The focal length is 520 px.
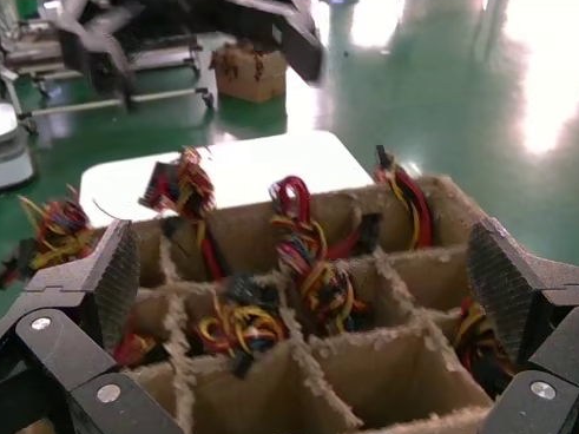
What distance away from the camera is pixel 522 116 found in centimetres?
289.4

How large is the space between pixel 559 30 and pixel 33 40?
386.3 cm

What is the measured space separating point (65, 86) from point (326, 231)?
3355mm

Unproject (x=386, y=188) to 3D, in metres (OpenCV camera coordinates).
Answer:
(0.096, -0.029, 0.521)

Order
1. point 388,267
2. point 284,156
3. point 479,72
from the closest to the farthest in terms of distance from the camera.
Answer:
point 388,267 → point 284,156 → point 479,72

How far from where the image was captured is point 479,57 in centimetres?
368.1

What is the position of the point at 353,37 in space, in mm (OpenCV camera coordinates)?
(506, -1444, 4119)

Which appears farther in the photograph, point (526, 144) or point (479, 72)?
point (479, 72)

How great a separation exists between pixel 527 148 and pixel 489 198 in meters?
0.562

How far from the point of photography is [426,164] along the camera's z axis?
2482 mm

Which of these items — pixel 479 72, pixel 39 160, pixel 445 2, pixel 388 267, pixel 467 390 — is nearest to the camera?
pixel 467 390

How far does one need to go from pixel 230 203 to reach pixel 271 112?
2101mm

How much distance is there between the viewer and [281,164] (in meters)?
1.081

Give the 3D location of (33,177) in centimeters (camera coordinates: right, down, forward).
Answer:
(-124.2, -19.2, 242.9)

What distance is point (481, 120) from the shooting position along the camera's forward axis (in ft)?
9.340

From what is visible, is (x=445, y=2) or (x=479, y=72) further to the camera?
(x=445, y=2)

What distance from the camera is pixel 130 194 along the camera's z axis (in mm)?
1005

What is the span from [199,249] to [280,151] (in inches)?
26.02

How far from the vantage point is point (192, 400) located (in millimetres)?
353

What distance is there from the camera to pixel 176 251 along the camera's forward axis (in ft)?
1.567

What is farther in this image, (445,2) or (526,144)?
(445,2)

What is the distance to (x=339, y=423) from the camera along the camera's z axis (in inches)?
13.25

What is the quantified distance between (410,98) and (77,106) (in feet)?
6.551
